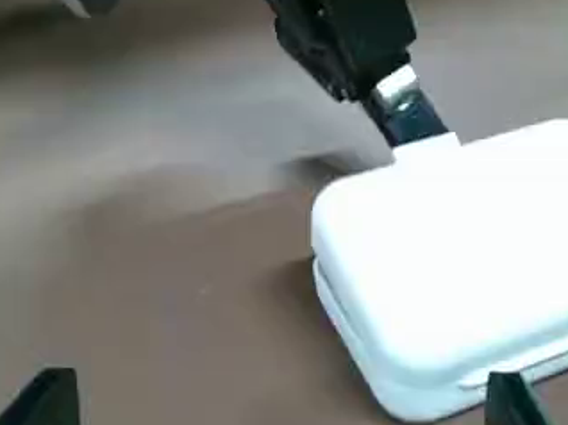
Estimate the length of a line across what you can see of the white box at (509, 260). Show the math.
Physical size ≈ 7.7 cm
Endpoints: (465, 147), (554, 374)
Size in pixels = sqrt((554 - 465)^2 + (374 - 147)^2) = 244 px
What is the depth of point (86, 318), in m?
0.251
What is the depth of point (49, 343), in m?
0.241
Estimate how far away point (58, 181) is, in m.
0.340
